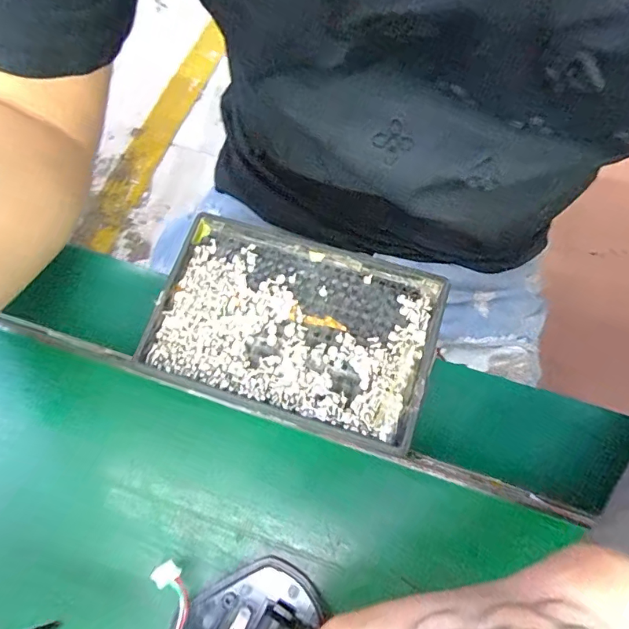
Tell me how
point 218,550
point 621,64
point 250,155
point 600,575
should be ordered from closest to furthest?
point 600,575
point 621,64
point 218,550
point 250,155

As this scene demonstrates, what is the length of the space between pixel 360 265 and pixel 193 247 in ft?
0.295

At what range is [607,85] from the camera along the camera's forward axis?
0.185 meters

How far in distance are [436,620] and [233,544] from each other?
0.356 feet

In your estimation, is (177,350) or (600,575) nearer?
(600,575)

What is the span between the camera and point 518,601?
0.126 m

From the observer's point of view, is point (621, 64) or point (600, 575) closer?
point (600, 575)

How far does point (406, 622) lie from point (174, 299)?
173 millimetres

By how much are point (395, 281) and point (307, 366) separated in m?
0.064

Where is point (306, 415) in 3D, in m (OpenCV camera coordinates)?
(-0.004, 0.048, 0.211)

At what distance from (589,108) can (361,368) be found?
0.525 ft

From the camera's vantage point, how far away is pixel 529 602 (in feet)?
0.409

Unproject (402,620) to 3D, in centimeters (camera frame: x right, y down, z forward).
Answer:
(2.6, 9.0, 13.0)

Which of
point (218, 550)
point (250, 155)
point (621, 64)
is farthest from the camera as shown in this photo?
point (250, 155)

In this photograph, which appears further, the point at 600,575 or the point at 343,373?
the point at 343,373

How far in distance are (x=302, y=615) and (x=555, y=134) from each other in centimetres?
26.7

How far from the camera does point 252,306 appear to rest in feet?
0.753

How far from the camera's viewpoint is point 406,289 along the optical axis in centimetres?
23.2

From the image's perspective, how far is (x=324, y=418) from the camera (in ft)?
0.685

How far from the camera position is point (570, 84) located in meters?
0.192

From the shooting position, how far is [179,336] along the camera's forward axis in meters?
0.225

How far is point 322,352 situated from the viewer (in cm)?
22.1

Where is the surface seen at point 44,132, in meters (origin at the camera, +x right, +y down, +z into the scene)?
(-0.142, -0.096, 0.233)
